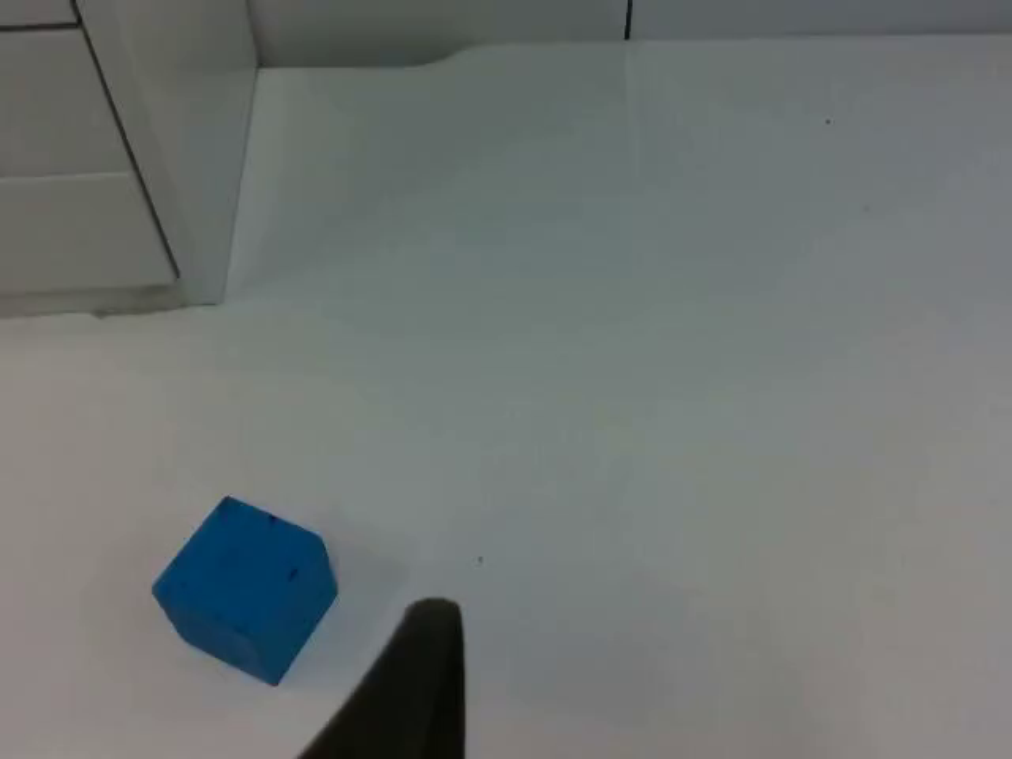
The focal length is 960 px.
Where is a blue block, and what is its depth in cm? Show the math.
Location: (247, 589)
Endpoints: (186, 544), (313, 629)
Size in the image = sqrt((313 - 186)**2 + (629 - 544)**2) = 153 px
Physical size ~ 6.4 cm
Depth = focal length * physical size / size in the image = 960 * 6.4 / 153 = 40.2 cm
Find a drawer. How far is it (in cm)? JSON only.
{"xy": [75, 233], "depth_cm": 49.7}
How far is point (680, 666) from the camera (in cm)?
40.8
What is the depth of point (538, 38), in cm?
71.8
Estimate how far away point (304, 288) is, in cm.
55.9
